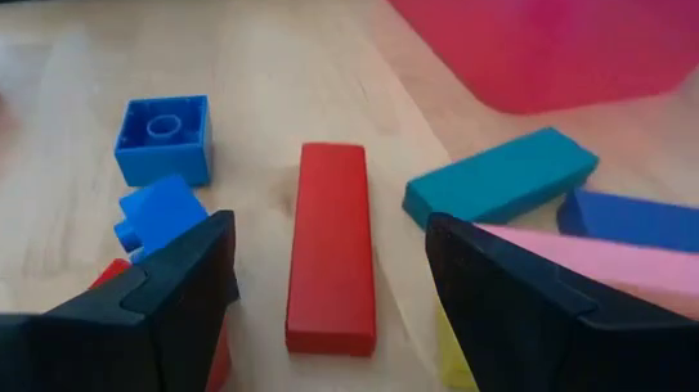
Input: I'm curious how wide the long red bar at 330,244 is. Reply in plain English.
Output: My estimate is 2.4 cm.
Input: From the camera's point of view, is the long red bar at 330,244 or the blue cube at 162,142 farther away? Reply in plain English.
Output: The blue cube, by depth.
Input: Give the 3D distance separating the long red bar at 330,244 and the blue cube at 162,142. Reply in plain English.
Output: Around 7.4 cm, point to point.
